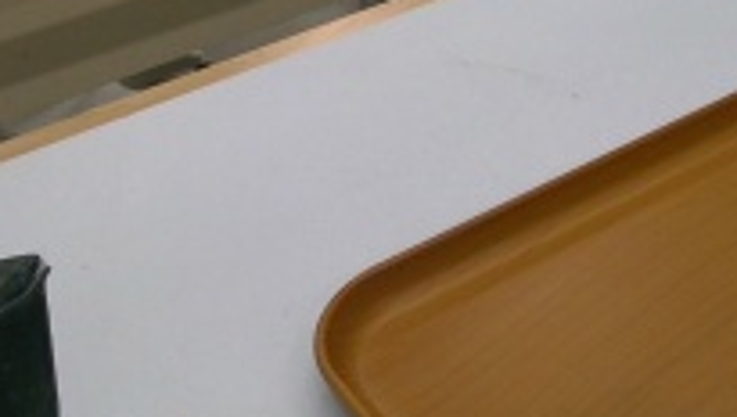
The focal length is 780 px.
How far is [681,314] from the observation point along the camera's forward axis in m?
0.207

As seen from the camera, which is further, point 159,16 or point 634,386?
point 159,16

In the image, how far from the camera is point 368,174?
30.9cm

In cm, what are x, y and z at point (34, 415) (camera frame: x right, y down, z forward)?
(-3.8, 2.3, 8.5)

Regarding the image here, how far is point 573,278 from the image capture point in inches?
8.93

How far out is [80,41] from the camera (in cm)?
132.9

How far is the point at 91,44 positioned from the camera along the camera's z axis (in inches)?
52.82

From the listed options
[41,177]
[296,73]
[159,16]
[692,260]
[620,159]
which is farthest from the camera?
[159,16]

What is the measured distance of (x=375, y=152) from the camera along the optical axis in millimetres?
324

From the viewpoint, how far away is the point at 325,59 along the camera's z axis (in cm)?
43.0

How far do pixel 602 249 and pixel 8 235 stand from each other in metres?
0.237

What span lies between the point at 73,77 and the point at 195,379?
1250 millimetres

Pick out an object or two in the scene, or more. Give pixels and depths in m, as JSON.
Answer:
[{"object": "wooden tray", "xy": [706, 350], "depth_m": 0.194}]

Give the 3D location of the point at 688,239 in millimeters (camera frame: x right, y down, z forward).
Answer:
(92, 9, 233)

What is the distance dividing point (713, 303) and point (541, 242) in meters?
0.053

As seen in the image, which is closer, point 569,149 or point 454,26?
point 569,149

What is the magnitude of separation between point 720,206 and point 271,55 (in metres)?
0.334

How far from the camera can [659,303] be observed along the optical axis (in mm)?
212
